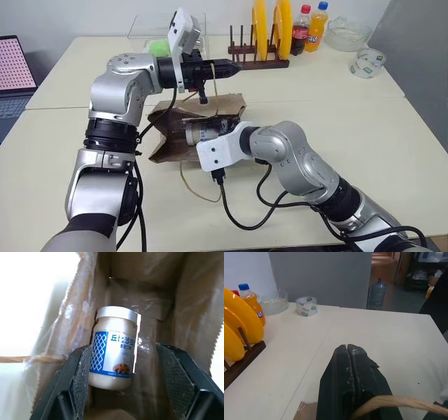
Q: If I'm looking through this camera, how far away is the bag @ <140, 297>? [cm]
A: 15.6 cm
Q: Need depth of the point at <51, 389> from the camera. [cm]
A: 6.0 cm
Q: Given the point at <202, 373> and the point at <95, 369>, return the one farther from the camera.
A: the point at <95, 369>
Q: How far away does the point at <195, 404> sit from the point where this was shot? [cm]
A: 6.1 cm
